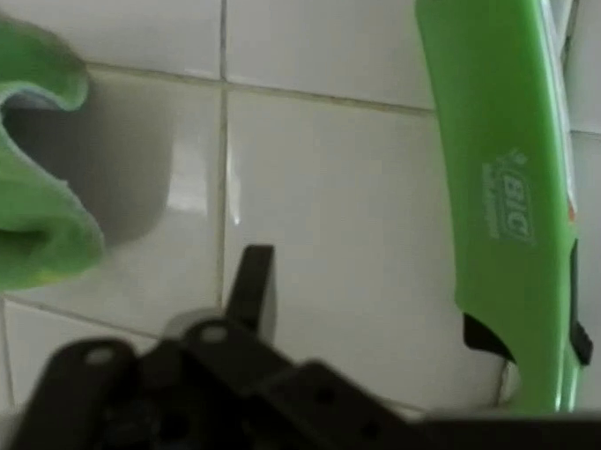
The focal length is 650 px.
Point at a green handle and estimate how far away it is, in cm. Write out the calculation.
Position in the image: (498, 117)
Opposite edges: (447, 184), (573, 167)
Apparent size = √((573 − 447)² + (184 − 167)²) = 127 px
Physical size ≈ 3.5 cm
Depth = focal length × physical size / apparent size = 650 × 3.5 / 127 = 17.9 cm
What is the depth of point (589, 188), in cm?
20.2
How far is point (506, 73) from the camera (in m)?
0.173
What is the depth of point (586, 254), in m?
0.209
